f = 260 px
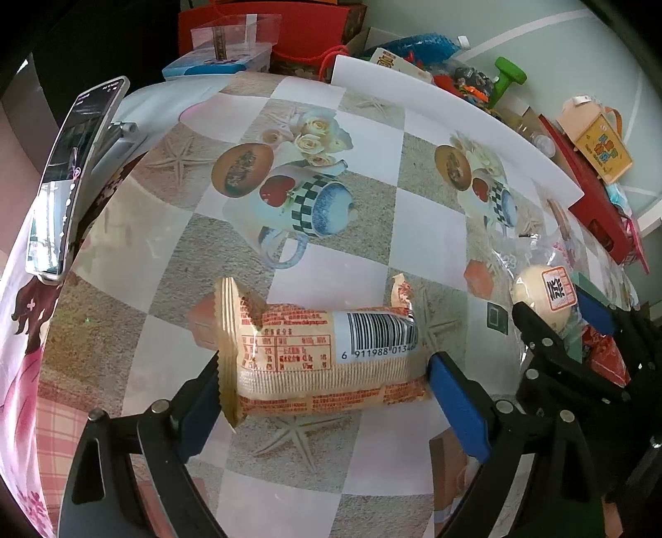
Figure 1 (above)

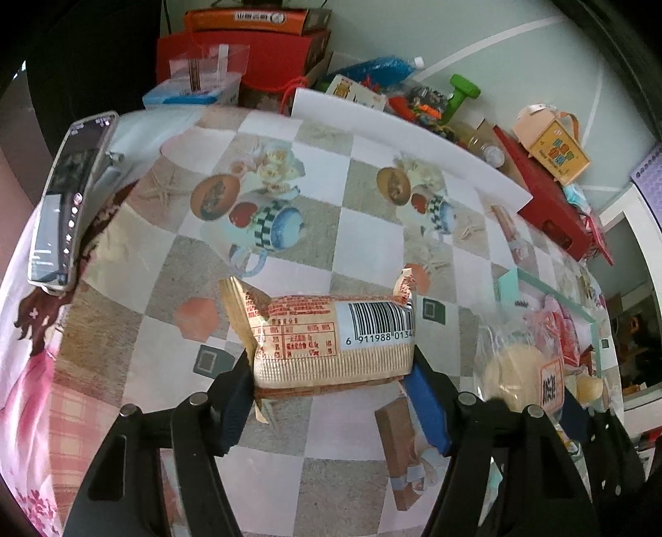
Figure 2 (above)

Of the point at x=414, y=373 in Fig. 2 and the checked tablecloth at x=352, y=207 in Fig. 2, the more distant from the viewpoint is the checked tablecloth at x=352, y=207 in Fig. 2.
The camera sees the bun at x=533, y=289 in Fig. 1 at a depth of 5 inches.
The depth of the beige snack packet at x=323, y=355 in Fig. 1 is 3 inches.
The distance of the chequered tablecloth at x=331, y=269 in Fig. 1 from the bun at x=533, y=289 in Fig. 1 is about 6 inches.
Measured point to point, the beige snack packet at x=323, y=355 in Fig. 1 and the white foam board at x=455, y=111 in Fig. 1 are 12 inches apart.
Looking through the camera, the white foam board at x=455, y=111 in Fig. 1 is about 8 inches away.
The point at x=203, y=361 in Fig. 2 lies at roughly 6 inches from the camera.
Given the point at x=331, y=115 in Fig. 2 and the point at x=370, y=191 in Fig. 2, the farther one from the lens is the point at x=331, y=115 in Fig. 2.
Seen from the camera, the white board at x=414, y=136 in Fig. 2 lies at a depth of 11 inches.
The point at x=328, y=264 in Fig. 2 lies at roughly 8 inches from the camera.
